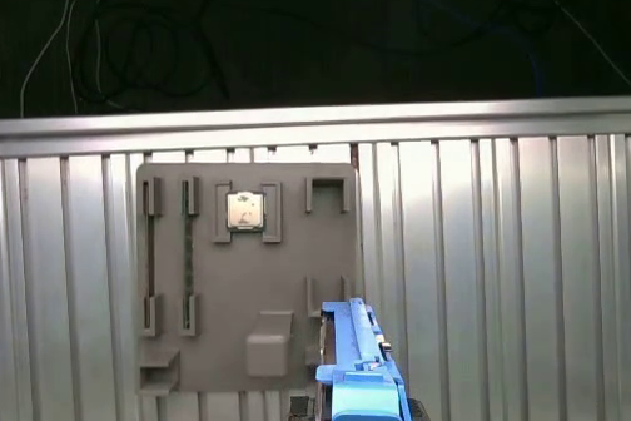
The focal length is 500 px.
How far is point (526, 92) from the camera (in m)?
1.356
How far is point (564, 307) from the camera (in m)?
0.498
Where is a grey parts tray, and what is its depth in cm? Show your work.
Location: (248, 243)
Edges: (246, 165), (250, 390)
Span in the image = sqrt((250 - 246)^2 + (390 - 165)^2) = 225 px
Real span ≈ 21.7 cm
Distance from the camera = focal length * real span / span in the image = 500 * 21.7 / 225 = 48.2 cm
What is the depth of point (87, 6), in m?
1.294
